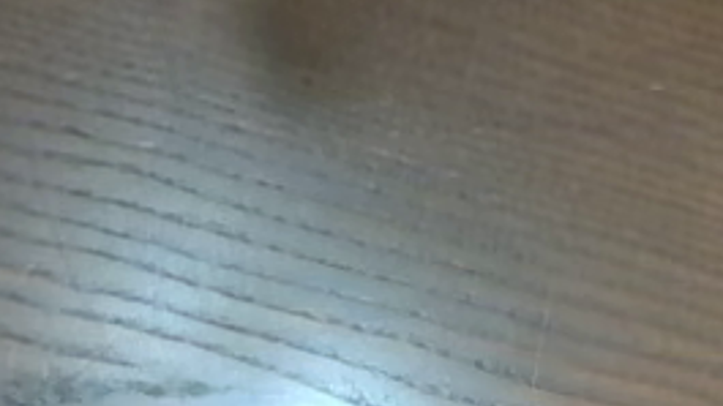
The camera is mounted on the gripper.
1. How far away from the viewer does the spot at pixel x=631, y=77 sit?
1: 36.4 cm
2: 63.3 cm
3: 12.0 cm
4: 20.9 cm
4: 20.9 cm
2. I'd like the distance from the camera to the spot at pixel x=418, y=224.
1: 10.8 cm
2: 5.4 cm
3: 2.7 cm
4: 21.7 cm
4: 21.7 cm
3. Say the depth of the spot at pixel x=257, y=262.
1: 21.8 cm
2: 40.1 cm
1: 21.8 cm
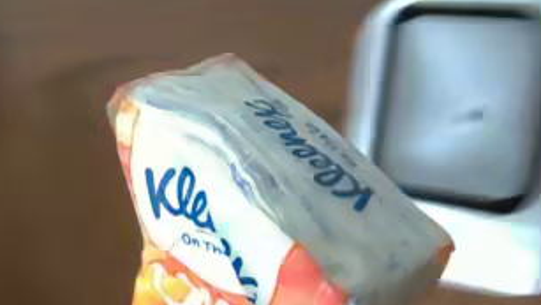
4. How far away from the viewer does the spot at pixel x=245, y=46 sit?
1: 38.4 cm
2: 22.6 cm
1: 38.4 cm
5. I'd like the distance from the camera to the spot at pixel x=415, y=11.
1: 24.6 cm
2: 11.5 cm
1: 24.6 cm
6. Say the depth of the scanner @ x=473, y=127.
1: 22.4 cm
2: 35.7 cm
1: 22.4 cm
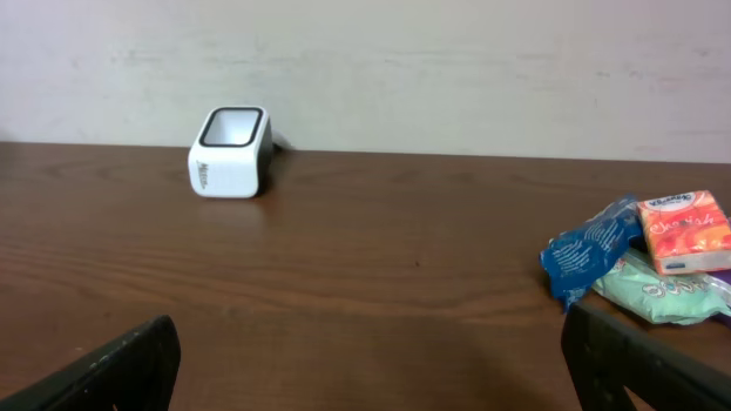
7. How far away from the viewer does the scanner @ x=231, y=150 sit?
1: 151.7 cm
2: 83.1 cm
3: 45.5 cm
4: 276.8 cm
3: 45.5 cm
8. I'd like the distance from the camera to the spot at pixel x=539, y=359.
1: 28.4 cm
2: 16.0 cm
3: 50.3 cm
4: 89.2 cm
1: 28.4 cm
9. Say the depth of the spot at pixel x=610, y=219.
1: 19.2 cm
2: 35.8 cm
2: 35.8 cm
